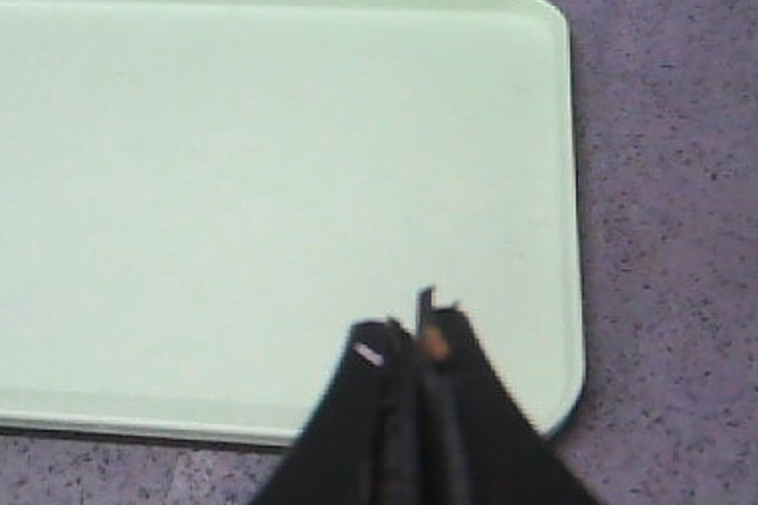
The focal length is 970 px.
The tray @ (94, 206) right of the gripper?
No.
If the gripper moves 490mm in the direction it points, is it still short of the tray, or not?
No.
